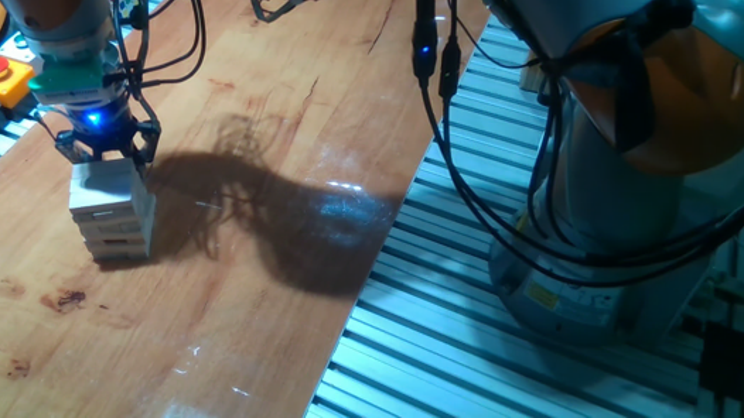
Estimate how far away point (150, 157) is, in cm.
89.9
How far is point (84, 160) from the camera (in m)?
0.893
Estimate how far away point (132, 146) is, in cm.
89.5
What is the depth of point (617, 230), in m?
0.655
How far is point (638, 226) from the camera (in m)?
0.651
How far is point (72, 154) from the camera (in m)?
0.879
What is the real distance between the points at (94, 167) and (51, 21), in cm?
27.2
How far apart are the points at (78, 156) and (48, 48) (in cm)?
20.5
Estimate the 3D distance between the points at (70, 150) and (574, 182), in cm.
62.6
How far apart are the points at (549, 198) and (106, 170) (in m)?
0.583
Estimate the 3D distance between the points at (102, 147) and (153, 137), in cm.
7.1
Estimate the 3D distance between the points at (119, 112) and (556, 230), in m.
0.535
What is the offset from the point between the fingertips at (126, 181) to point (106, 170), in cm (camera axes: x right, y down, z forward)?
-2.1, -1.7, -2.6
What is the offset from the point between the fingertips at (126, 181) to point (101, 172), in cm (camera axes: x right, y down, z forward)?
-2.9, -1.3, -2.8
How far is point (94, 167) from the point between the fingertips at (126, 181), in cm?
5.6
